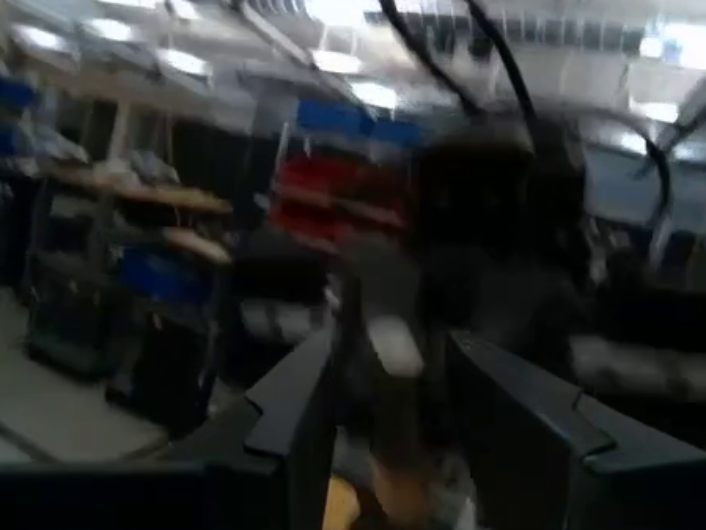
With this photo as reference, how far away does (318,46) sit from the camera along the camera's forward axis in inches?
160.85

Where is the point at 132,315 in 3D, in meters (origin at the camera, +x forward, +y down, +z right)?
(2.505, 0.249, -1.092)

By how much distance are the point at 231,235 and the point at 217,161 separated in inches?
43.42

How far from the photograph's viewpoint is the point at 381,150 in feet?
12.05

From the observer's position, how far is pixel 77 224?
3402 millimetres

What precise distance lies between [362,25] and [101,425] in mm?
3301

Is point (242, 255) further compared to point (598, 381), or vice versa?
point (242, 255)

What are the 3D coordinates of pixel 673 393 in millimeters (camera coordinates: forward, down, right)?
(157, 40, 99)

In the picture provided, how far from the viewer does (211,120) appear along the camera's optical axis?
177.50 inches

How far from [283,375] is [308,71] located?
453.7 cm

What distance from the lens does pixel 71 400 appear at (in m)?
2.42

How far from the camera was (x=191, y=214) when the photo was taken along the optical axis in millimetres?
3628

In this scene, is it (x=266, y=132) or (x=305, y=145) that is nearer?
(x=305, y=145)

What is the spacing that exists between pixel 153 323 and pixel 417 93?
2791 millimetres

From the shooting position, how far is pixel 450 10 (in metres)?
3.53

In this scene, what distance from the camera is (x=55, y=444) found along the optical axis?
2.06 meters

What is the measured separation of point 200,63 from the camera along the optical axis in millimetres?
4510

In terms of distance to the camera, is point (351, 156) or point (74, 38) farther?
point (74, 38)

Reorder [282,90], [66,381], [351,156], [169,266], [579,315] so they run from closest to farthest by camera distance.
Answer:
[579,315] < [66,381] < [169,266] < [351,156] < [282,90]

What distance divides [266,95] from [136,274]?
2.02 meters

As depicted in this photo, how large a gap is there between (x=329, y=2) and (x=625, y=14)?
1982 millimetres

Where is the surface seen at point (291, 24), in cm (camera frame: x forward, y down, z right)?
(409.2, -195.0, -49.9)

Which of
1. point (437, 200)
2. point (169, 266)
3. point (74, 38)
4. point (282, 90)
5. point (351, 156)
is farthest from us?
point (74, 38)
